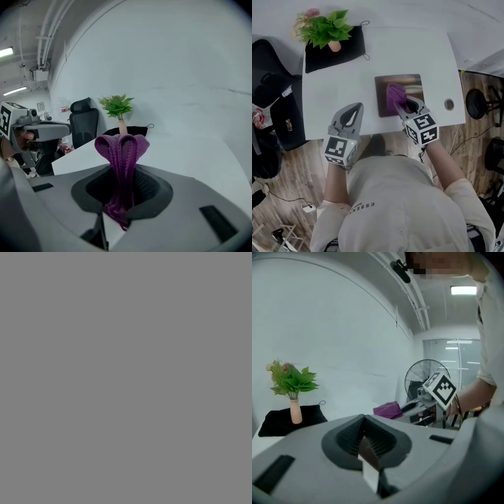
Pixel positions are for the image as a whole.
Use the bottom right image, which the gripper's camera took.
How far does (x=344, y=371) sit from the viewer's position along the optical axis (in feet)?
1.805

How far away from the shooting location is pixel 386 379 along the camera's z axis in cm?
103.3

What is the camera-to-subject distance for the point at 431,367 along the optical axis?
1.123 metres

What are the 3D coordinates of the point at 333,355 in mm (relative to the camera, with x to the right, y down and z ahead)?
(-320, -170, 467)

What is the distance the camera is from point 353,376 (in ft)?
2.031

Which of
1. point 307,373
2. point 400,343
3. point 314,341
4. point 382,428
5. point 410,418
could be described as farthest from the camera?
point 400,343

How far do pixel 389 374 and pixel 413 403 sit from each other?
87.2 centimetres

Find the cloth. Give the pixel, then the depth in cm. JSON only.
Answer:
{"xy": [388, 410], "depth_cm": 18.9}

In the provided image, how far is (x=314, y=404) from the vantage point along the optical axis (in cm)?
37.5

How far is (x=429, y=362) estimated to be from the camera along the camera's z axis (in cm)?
112.7

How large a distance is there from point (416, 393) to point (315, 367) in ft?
6.599

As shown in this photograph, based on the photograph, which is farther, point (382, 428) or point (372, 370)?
point (372, 370)

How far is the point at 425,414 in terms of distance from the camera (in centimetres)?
16.4

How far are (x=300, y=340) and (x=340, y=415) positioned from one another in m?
0.632

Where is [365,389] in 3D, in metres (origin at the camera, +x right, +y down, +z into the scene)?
(-0.121, 0.119, 0.743)

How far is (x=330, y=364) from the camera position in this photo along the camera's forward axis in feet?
1.500

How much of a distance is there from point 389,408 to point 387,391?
0.910 m

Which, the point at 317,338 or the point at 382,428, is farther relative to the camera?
the point at 317,338
